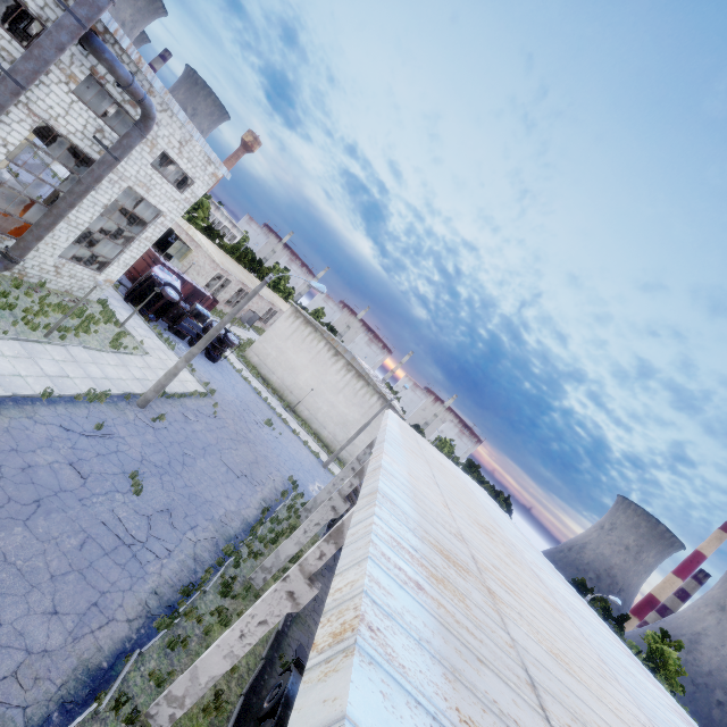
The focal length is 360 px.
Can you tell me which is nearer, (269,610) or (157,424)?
(269,610)

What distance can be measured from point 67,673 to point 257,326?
5557cm

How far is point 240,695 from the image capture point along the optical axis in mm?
10336

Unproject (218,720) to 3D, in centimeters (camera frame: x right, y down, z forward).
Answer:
(-376, 928, 945)

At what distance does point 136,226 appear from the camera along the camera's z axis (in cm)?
2167

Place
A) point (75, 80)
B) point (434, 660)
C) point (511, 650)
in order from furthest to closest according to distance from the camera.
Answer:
point (75, 80), point (511, 650), point (434, 660)

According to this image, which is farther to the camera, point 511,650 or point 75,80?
point 75,80

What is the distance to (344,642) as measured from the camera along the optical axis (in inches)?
70.8

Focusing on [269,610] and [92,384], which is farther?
[92,384]

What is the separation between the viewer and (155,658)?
9.40 m

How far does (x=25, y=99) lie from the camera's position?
13000 mm

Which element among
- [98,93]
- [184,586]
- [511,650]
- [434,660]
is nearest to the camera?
[434,660]

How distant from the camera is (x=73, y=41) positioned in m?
11.8

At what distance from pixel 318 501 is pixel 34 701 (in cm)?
1465

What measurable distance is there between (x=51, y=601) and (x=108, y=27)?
59.7ft

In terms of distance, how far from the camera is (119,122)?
22.7 meters

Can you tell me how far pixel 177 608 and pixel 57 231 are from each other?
57.8ft

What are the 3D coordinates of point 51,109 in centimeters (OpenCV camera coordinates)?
(-1181, -961, 1377)

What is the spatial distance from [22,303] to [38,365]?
4.41m

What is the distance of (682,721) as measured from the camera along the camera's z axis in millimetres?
5621

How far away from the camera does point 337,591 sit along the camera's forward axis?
2.38 meters

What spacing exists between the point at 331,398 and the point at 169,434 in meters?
21.4

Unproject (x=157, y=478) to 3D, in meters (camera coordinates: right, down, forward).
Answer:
(-8.27, 4.62, 14.58)
